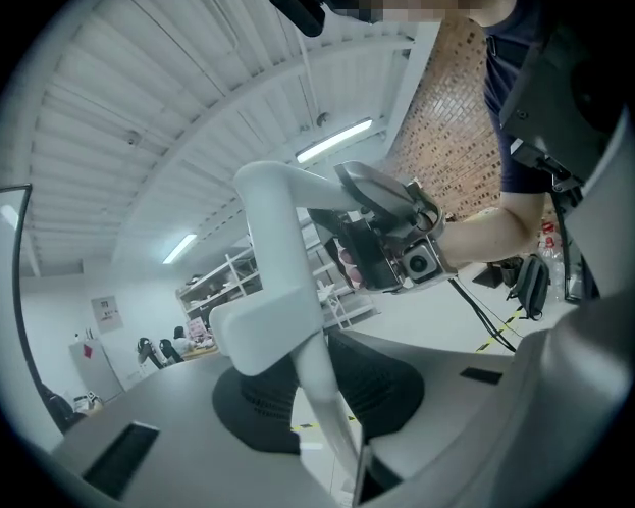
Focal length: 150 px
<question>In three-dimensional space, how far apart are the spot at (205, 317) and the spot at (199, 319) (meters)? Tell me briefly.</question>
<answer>Roughly 0.28 m in a straight line.</answer>
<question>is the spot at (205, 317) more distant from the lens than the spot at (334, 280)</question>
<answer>no</answer>
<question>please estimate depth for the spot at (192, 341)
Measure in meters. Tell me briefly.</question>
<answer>Around 2.02 m.</answer>
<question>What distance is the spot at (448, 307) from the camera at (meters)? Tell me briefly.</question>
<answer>About 1.42 m from the camera.</answer>
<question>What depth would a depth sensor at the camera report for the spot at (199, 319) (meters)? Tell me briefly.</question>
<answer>2.51 m from the camera.</answer>
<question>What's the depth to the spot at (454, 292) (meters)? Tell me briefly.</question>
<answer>Approximately 1.60 m.</answer>
